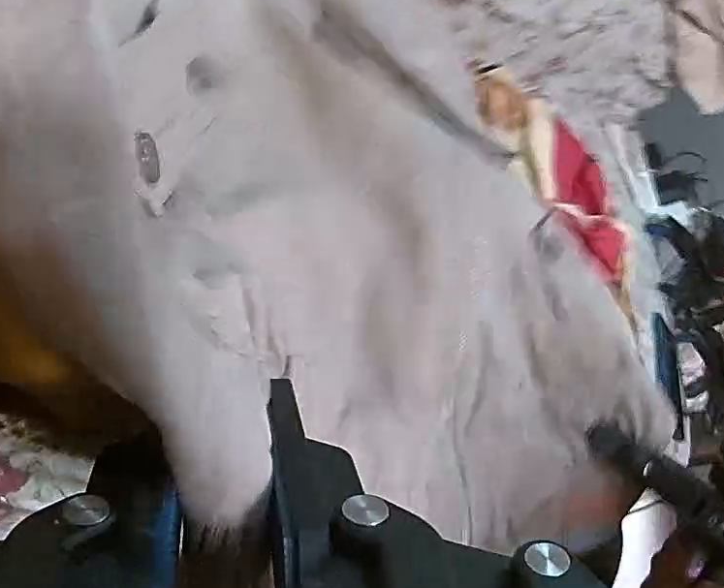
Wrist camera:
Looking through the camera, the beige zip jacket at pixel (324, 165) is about 0.250 meters away.
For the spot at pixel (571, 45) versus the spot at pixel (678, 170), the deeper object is the spot at pixel (678, 170).
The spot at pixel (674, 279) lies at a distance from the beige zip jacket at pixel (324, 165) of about 0.854 meters.
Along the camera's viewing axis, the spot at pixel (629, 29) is 0.832 meters out.
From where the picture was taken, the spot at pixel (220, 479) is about 0.089 meters away.
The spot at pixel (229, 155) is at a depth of 0.221 meters.
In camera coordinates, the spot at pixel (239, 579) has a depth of 0.089 meters.
